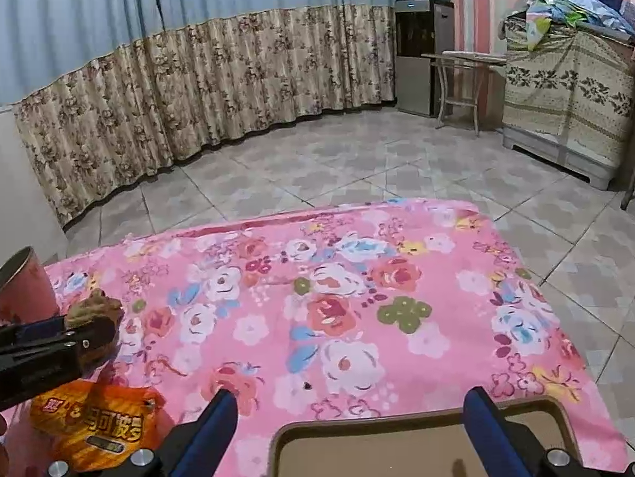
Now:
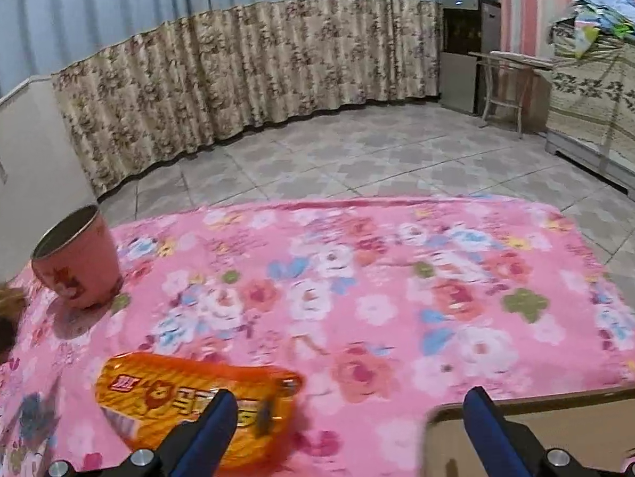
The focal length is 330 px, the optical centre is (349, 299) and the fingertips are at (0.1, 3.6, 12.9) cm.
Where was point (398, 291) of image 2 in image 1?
[275, 310]
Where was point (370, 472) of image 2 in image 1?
out of view
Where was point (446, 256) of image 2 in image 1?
[329, 269]
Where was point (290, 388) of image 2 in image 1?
[150, 407]
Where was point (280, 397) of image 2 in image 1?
[146, 414]
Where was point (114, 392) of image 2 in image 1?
[44, 413]
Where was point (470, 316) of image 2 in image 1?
[340, 331]
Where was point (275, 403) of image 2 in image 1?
[144, 420]
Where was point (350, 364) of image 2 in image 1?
[219, 384]
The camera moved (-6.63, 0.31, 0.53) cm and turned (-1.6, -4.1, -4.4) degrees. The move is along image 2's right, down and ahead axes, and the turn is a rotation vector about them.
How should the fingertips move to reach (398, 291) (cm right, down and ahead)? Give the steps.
Match in image 1: (275, 310)
Lens distortion: small
With the camera's turn undone = (275, 310) rotated by (1.6, 4.1, 4.4) degrees = (299, 296)
Parallax in x = 299 - 398 = -99 px
Pixels from centre = 299 - 349 = -50 px
Depth = (focal length * move right - pixels from centre * move ahead) / parallax = (330 * (-6.63) - (-50) * 0.53) / (-99) = (-2187.9 - (-26.5)) / (-99) = -2161.4 / (-99) = 21.8 cm
Right of the camera = (x - centre x) * depth / focal length = (398 - 349) * 21.8 / 330 = 3.2 cm
Down from the camera = (y - centre y) * depth / focal length = (291 - 299) * 21.8 / 330 = -0.5 cm
Offset = (right, down, depth) - fingertips = (3.2, -0.5, 21.8) - (0.1, 3.6, 12.9) = (3.1, -4.1, 8.9) cm
Would the fingertips close on that exact spot? no
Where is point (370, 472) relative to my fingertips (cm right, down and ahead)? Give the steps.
Match in image 1: out of view, so can't triangulate
Depth by eye ~ 13.6 cm
Right of the camera ~ 1.0 cm
Down from the camera ~ 7.9 cm
Offset = (right, down, depth) - fingertips = (1.0, 7.9, 13.6) - (0.1, 3.6, 12.9) = (0.9, 4.3, 0.7) cm
Would the fingertips close on that exact spot? no
